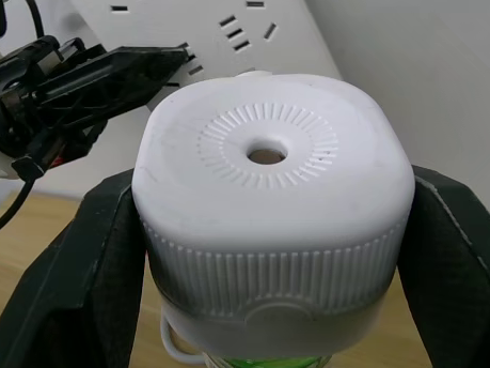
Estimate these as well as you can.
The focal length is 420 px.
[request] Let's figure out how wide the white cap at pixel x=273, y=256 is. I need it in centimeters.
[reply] Around 4.8 cm, I'd say.
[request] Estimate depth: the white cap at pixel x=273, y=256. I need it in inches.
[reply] Depth: 2.7 in.
